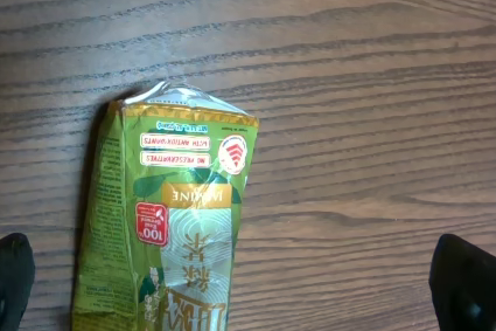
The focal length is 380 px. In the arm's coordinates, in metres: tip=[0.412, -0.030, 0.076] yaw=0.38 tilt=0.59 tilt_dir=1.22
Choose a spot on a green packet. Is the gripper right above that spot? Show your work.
Green packet: pixel (175, 144)
Going straight down, the gripper lands at: (176, 216)
Gap right in the picture ≈ -0.001 m
Gap up in the picture ≈ 0.025 m
Picture right, in the arm's axes = (cos(yaw), sin(yaw)) = (cos(0.38), sin(0.38)) = (0.929, 0.371)
Picture up, in the arm's axes = (-sin(yaw), cos(yaw)) = (-0.371, 0.929)
Move = gap right · picture right + gap up · picture up = -0.001 · (0.929, 0.371) + 0.025 · (-0.371, 0.929) = (-0.010, 0.023) m
Goal = tip + move = (0.412, -0.030) + (-0.010, 0.023) = (0.402, -0.007) m
Length of the move = √((-0.010)² + 0.023²) = 0.025 m
Lined up (within 0.02 m)? 0.025 ≥ 0.02, so no
